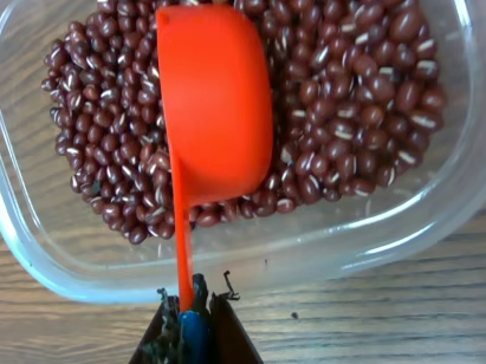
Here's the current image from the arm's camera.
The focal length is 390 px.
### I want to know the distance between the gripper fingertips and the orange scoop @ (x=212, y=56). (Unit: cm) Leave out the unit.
6.9

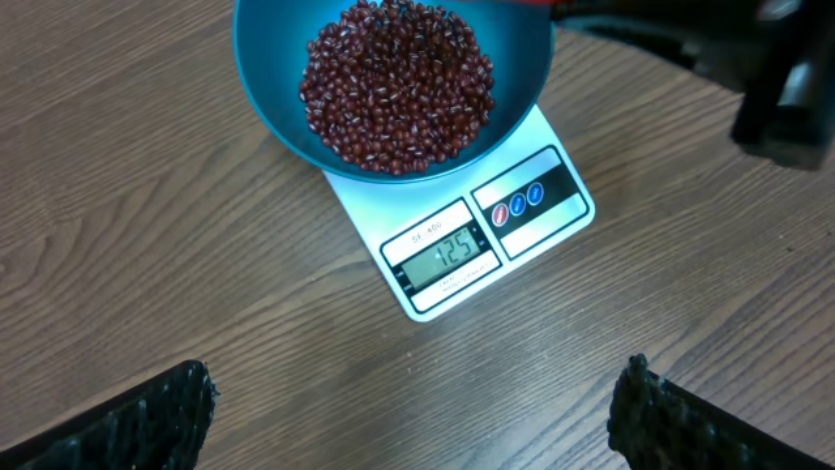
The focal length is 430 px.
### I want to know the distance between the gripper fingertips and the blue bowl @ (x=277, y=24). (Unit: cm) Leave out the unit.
23.4

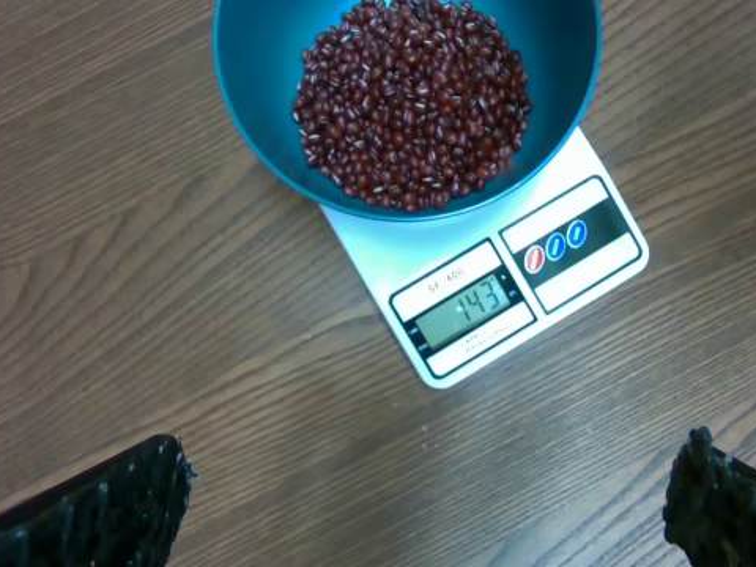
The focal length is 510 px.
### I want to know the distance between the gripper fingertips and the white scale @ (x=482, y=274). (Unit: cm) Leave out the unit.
20.3

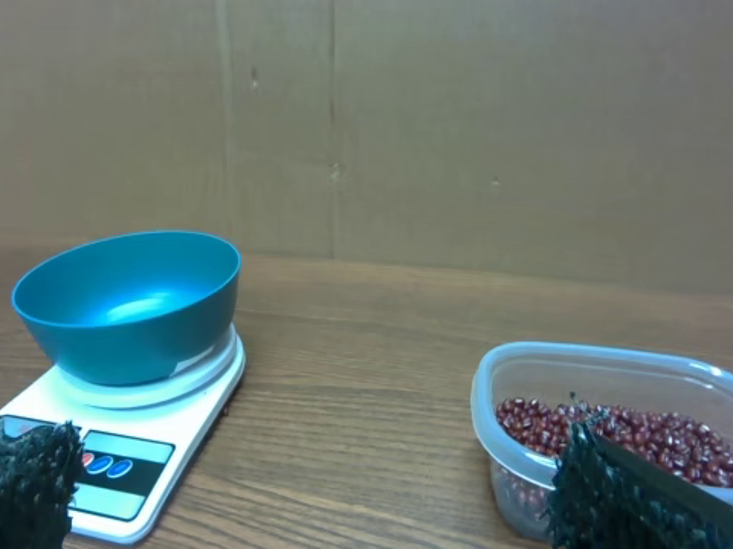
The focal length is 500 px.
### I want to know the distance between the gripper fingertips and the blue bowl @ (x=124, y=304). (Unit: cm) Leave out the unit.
40.0

